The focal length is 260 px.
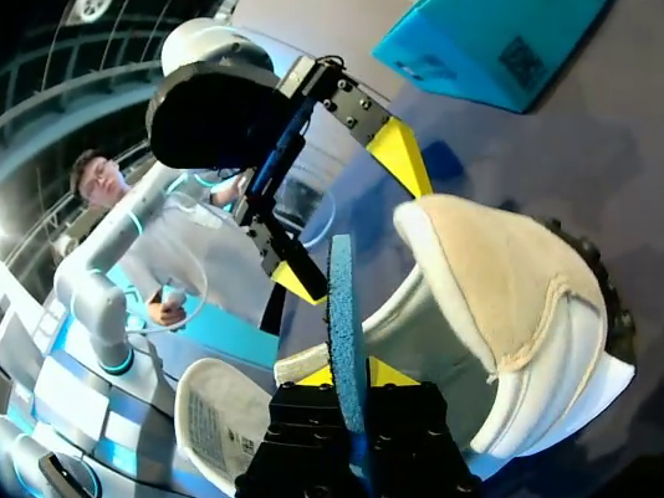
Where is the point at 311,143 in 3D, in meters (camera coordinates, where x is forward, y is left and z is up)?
(1.714, 0.153, 0.732)

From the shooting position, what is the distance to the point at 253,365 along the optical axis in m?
2.304

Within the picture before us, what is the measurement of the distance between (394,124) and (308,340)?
0.395m

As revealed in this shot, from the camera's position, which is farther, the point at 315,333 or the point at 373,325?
the point at 315,333

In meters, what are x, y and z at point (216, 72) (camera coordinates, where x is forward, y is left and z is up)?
(0.113, 0.068, 0.100)

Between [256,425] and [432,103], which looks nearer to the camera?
[256,425]

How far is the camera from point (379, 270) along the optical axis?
317mm

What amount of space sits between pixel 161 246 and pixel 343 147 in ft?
4.596

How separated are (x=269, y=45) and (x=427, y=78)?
1603mm

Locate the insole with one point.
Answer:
(342, 293)

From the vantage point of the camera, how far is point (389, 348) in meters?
0.120

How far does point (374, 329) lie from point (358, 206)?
1.342 ft

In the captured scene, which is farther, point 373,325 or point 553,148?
point 553,148

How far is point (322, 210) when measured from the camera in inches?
31.98

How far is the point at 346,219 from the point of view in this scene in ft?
1.782

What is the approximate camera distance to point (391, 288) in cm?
27.6

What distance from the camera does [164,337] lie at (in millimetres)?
1984

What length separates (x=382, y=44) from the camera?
0.297 m
